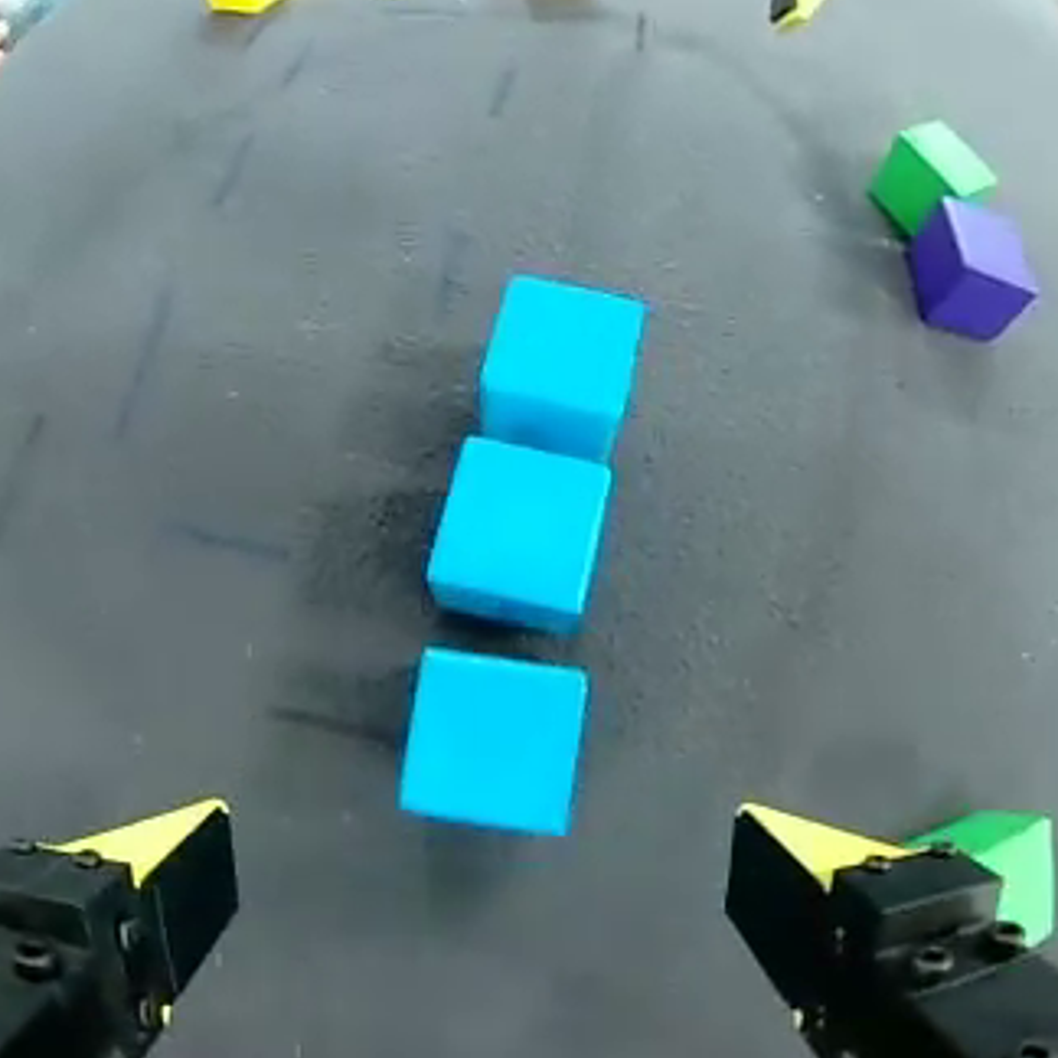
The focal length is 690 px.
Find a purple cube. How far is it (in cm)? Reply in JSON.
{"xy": [974, 279], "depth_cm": 14.8}
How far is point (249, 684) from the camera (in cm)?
15.5
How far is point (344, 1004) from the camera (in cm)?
13.5
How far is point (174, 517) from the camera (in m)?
0.165
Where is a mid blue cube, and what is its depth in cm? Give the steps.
Location: (517, 546)
Opposite edges: (442, 519), (595, 553)
Size in pixels = sqrt((595 - 442)^2 + (553 - 519)^2) = 157 px
Actual size: about 3.0 cm
Depth = focal length * actual size / size in pixels = 690 * 3.0 / 157 = 13.2 cm
